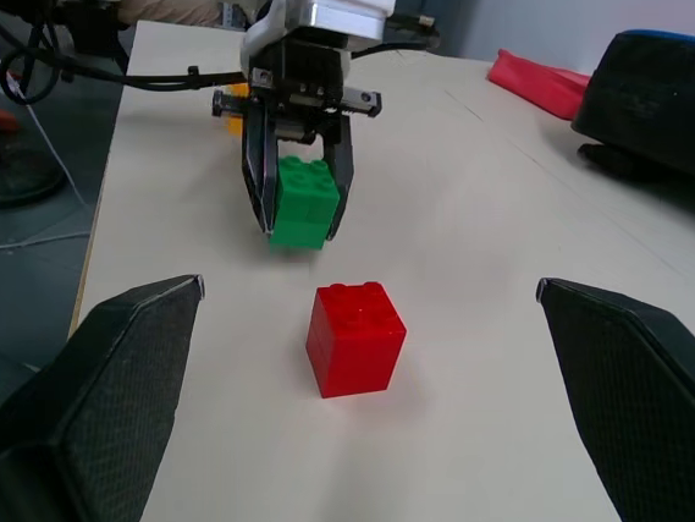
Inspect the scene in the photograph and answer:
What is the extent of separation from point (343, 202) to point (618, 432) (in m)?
0.196

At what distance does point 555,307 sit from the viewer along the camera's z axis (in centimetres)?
9.5

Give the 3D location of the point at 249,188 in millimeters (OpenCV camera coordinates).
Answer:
(-50, -37, 245)

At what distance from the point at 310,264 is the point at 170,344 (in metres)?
0.185

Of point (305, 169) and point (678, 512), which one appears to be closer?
point (678, 512)

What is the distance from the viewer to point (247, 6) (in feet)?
1.027

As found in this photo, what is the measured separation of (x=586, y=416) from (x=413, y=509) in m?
0.103

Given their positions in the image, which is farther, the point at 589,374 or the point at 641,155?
the point at 641,155

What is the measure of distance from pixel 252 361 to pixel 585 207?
1.064 ft

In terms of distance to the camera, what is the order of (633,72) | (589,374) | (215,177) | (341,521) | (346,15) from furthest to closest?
(633,72) → (215,177) → (346,15) → (341,521) → (589,374)

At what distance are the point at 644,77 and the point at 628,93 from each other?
18 millimetres

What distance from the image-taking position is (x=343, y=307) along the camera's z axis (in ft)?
0.631

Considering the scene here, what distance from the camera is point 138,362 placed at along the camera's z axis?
0.070 m

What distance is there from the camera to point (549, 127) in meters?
0.583

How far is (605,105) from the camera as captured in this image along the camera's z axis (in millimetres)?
475

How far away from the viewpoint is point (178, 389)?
0.287ft

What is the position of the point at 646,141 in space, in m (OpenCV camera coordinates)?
(0.277, -0.111, 0.446)

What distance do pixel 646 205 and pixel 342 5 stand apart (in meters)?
0.359

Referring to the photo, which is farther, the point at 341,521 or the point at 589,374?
the point at 341,521

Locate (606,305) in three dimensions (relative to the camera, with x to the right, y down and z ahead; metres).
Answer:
(0.042, 0.007, 0.078)

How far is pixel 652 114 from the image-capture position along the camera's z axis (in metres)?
0.442

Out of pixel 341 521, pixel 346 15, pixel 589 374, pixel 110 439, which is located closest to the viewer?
pixel 110 439

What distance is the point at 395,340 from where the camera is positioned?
19.0cm
